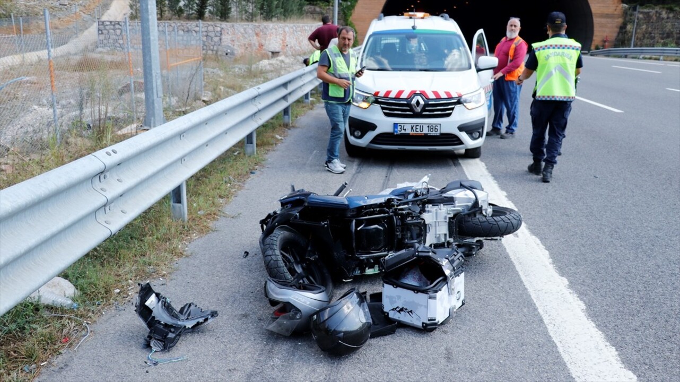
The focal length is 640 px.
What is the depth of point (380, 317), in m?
4.012
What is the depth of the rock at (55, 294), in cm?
403.9
